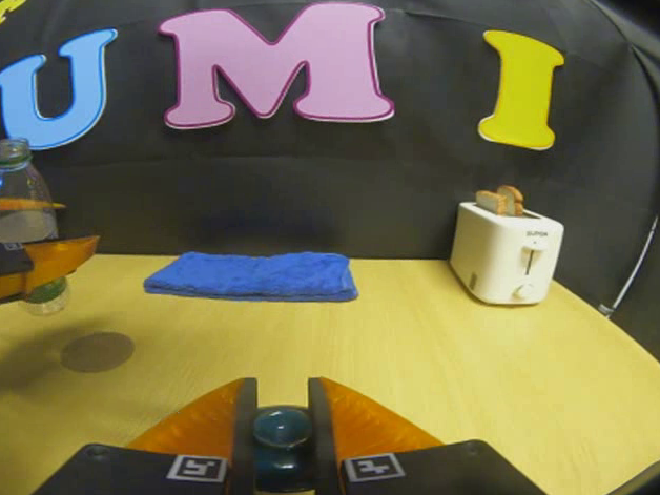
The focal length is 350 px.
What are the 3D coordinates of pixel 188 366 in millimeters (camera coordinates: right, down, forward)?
(-161, 158, 342)

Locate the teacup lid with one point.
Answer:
(282,428)

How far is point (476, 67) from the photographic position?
0.49 metres

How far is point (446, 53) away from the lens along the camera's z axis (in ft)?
1.58

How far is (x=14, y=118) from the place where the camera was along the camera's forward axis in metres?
0.45

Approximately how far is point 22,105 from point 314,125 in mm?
671

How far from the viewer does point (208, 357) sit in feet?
1.19

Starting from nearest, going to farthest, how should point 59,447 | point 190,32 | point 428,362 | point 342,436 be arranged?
point 342,436 < point 59,447 < point 428,362 < point 190,32

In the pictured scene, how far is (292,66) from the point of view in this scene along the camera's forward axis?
1.650ft

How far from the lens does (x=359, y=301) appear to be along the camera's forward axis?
0.53 metres

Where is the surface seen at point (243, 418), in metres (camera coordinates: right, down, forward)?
(-0.027, 0.066, 0.097)

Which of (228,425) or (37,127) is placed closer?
(228,425)

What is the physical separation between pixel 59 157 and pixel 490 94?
886mm

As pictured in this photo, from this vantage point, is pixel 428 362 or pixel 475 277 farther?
pixel 475 277

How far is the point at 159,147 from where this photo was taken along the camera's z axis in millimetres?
555

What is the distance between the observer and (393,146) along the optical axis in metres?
0.58

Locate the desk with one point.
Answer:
(404, 347)

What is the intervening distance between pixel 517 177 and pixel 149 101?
73.0cm

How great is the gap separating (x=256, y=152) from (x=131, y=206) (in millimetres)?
299
